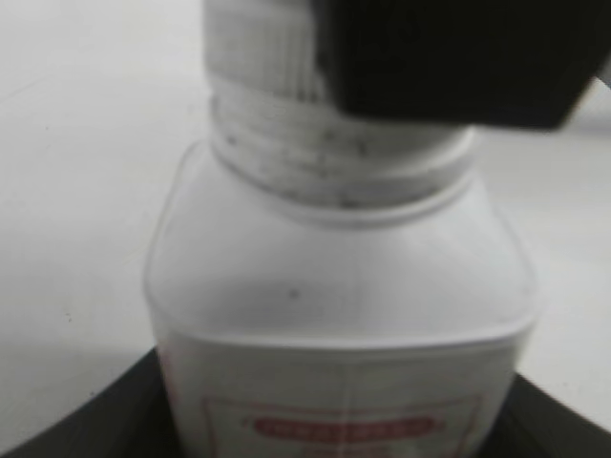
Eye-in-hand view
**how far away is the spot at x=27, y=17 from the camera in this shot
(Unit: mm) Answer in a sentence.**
The image puts the spot at x=27, y=17 at a depth of 446 millimeters.

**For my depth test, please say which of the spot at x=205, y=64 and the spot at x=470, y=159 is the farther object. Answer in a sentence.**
When the spot at x=205, y=64 and the spot at x=470, y=159 are compared by camera distance, the farther is the spot at x=205, y=64.

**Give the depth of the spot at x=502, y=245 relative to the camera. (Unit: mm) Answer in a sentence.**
The depth of the spot at x=502, y=245 is 223 millimeters.

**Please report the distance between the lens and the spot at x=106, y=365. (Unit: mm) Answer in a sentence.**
From the lens, the spot at x=106, y=365 is about 161 millimeters away.

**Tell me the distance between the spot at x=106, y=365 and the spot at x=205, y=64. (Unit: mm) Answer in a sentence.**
The spot at x=106, y=365 and the spot at x=205, y=64 are 279 millimeters apart.

